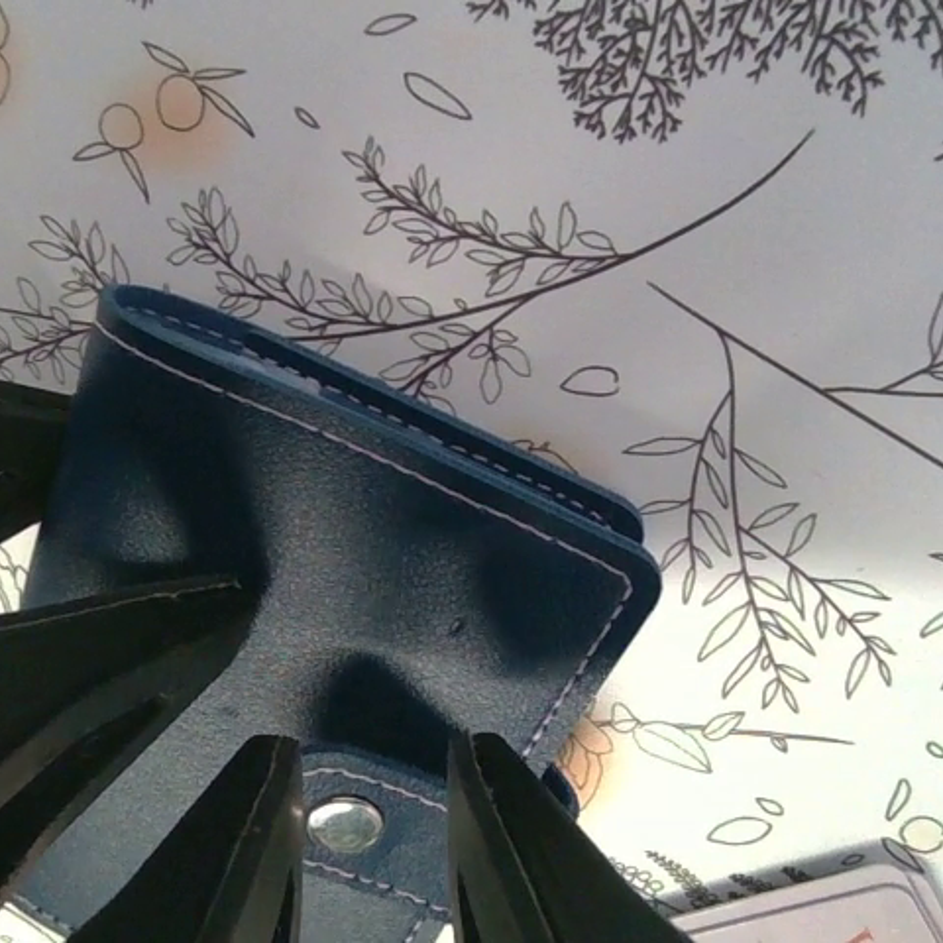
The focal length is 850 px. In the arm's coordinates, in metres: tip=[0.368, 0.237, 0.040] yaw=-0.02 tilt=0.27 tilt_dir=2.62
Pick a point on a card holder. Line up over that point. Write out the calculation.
Card holder: at (448, 568)
Spot straight below the gripper: (413, 708)
Gap right in the picture ≈ 0.005 m
Gap up in the picture ≈ 0.020 m
Picture right, in the arm's axes = (cos(yaw), sin(yaw)) = (cos(-0.02), sin(-0.02)) = (1.000, -0.020)
Picture up, in the arm's axes = (-sin(yaw), cos(yaw)) = (0.020, 1.000)
Move = gap right × picture right + gap up × picture up = 0.005 × (1.000, -0.020) + 0.020 × (0.020, 1.000) = (0.005, 0.020) m
Goal = tip + move = (0.368, 0.237) + (0.005, 0.020) = (0.373, 0.257) m
Length of the move = √(0.005² + 0.020²) = 0.021 m
Lined up to begin with (within 0.02 m)? 0.021 ≥ 0.02, so no
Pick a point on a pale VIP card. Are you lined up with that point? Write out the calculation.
Pale VIP card: at (871, 904)
Spot straight below the gripper: (413, 708)
Gap right in the picture ≈ 0.063 m
Gap up in the picture ≈ -0.033 m
Picture right, in the arm's axes = (cos(yaw), sin(yaw)) = (cos(-0.02), sin(-0.02)) = (1.000, -0.020)
Picture up, in the arm's axes = (-sin(yaw), cos(yaw)) = (0.020, 1.000)
Move = gap right × picture right + gap up × picture up = 0.063 × (1.000, -0.020) + (-0.033) × (0.020, 1.000) = (0.062, -0.034) m
Goal = tip + move = (0.368, 0.237) + (0.062, -0.034) = (0.430, 0.203) m
Length of the move = √(0.062² + (-0.034)²) = 0.071 m
Lined up (within 0.02 m)? 0.071 ≥ 0.02, so no
